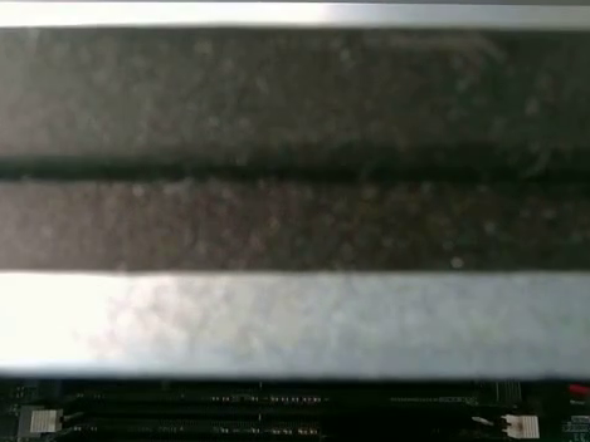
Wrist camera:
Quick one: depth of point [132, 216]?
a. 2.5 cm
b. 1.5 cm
a. 2.5 cm
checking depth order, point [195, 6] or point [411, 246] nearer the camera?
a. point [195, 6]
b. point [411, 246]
b. point [411, 246]
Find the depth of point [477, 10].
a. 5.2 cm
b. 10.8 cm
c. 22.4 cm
c. 22.4 cm
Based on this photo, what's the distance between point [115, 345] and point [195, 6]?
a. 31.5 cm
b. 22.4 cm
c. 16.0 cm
b. 22.4 cm
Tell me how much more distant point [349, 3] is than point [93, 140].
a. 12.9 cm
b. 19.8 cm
b. 19.8 cm
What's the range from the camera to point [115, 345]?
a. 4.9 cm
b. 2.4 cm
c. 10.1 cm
b. 2.4 cm
